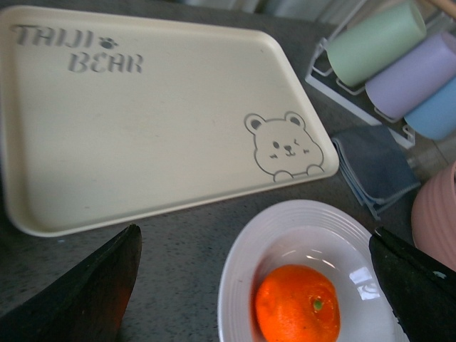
Input: What side-to-side motion aligns the claw with the tray seen at (x=143, y=142)?
Output: 9.9cm left
Input: Quick check: fingertips to the tray seen at (x=143, y=142), along the approach axis, how far?
Output: 20.6cm
